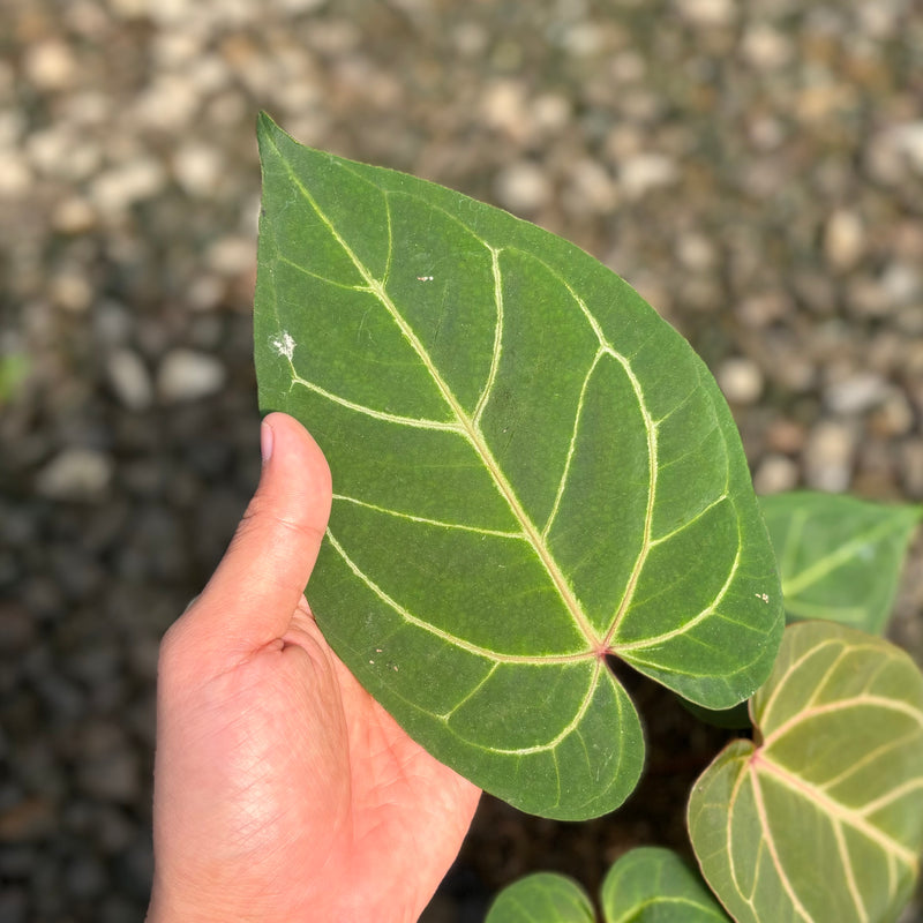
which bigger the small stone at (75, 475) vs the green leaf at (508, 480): the green leaf
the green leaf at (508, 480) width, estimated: 12 cm
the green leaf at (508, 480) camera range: 41 cm
